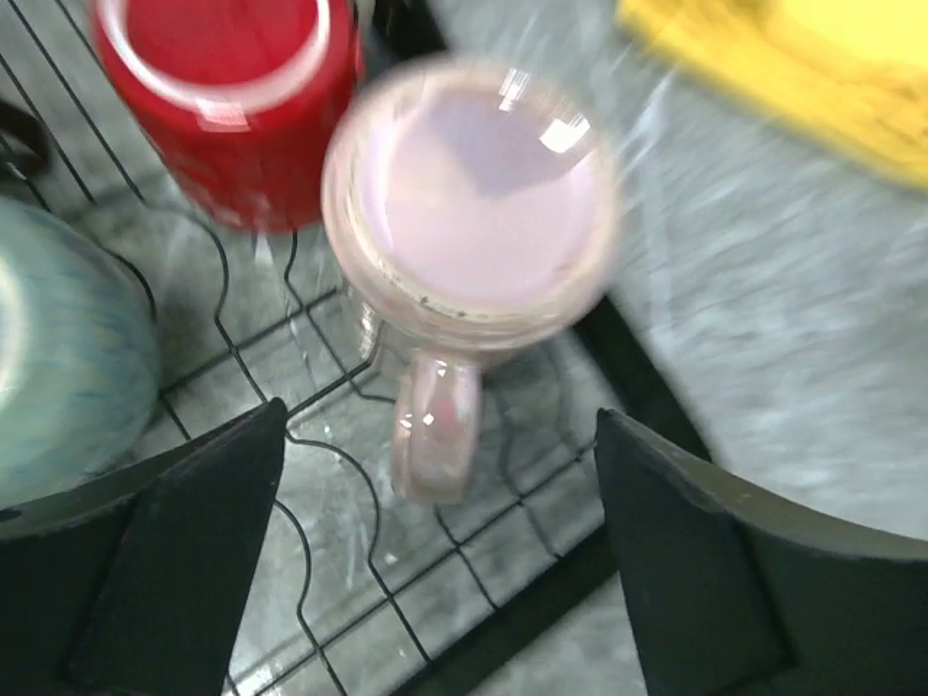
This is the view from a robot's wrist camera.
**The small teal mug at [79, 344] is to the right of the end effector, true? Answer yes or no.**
No

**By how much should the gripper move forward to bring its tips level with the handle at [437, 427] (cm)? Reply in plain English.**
Approximately 0.5 centimetres.

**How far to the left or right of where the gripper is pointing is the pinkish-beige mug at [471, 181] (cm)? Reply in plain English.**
About 0.8 centimetres to the right.

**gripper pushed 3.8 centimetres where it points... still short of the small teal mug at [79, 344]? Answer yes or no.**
No

